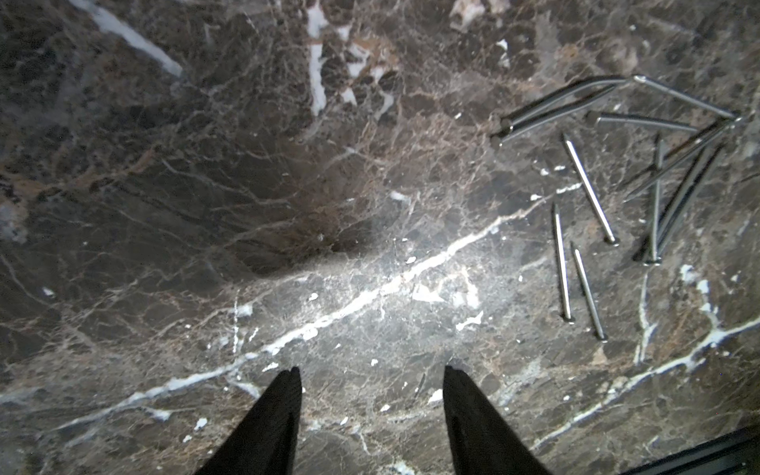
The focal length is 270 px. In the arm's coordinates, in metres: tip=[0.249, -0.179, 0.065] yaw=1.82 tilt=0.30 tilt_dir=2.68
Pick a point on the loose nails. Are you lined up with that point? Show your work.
Loose nails: pixel (658, 176)
Spot straight below the gripper: (354, 305)
Error right in the picture: about 0.174 m
Error up in the picture: about 0.062 m
Picture right, in the arm's axes = (cos(yaw), sin(yaw)) = (cos(1.82), sin(1.82)) = (-0.247, 0.969)
Picture up, in the arm's axes = (-sin(yaw), cos(yaw)) = (-0.969, -0.247)
Move = error right * picture right + error up * picture up = 0.174 * (-0.247, 0.969) + 0.062 * (-0.969, -0.247) = (-0.103, 0.153) m
Goal = tip + move = (0.249, -0.179) + (-0.103, 0.153) = (0.146, -0.026) m
Distance to move = sqrt((-0.103)^2 + 0.153^2) = 0.184 m
Lined up (within 0.02 m)? 0.184 >= 0.02, so no
